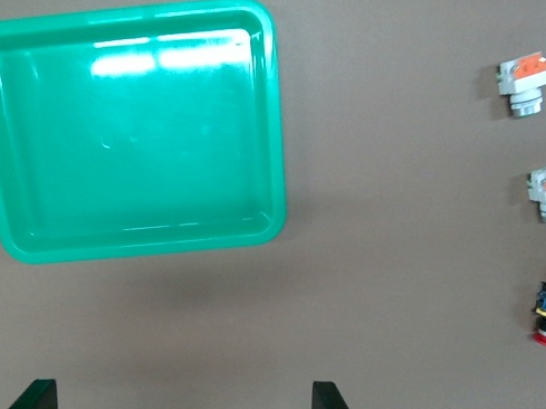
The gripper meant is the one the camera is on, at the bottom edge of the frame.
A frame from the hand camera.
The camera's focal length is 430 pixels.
- lateral correction for the green tray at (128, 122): left
- forward distance from the gripper tips along the gripper's pointing direction to the green tray (m): 0.342
